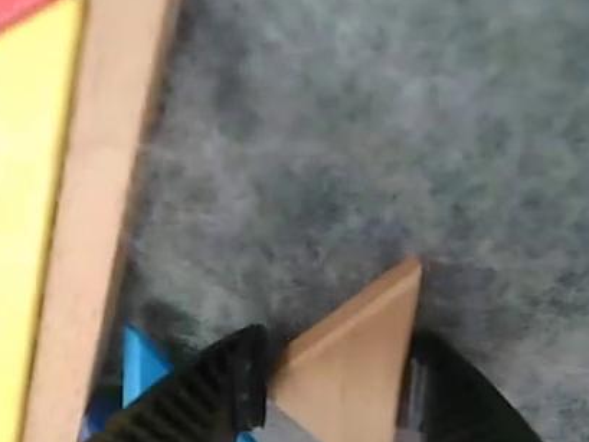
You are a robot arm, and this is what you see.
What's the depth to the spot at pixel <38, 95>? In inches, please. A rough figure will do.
4 inches.
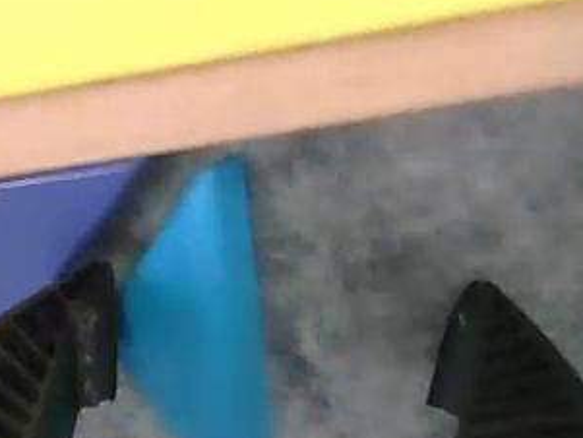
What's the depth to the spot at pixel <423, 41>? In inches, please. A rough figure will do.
4 inches.
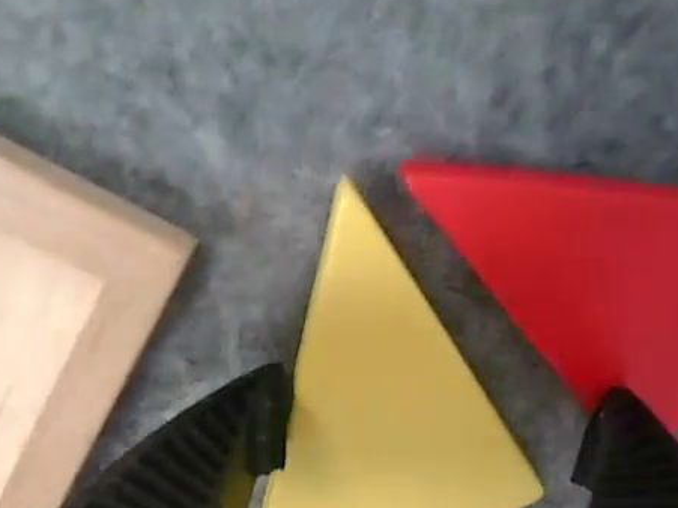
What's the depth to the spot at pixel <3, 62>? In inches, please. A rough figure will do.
4 inches.
